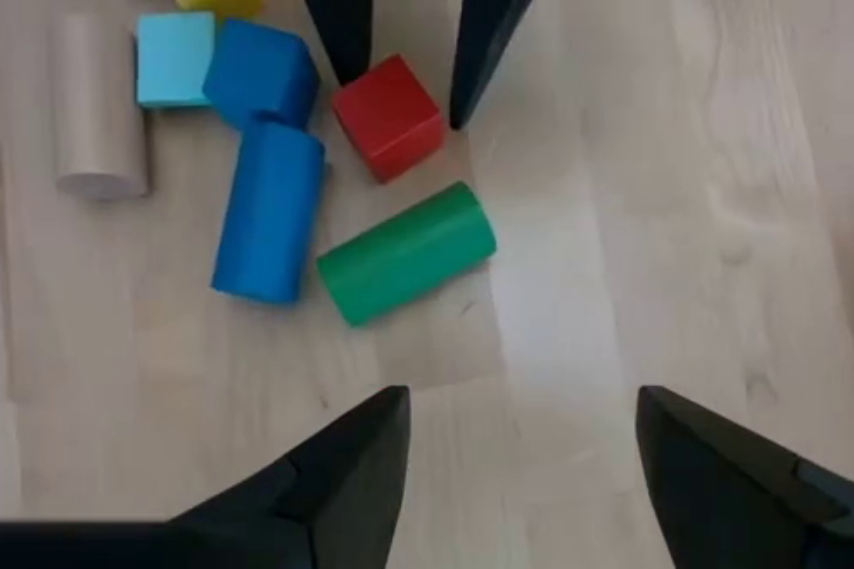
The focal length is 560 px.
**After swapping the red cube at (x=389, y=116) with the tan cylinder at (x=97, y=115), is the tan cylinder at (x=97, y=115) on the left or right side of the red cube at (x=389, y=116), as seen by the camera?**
Right.

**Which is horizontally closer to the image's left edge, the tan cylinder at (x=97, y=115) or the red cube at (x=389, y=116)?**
The tan cylinder.

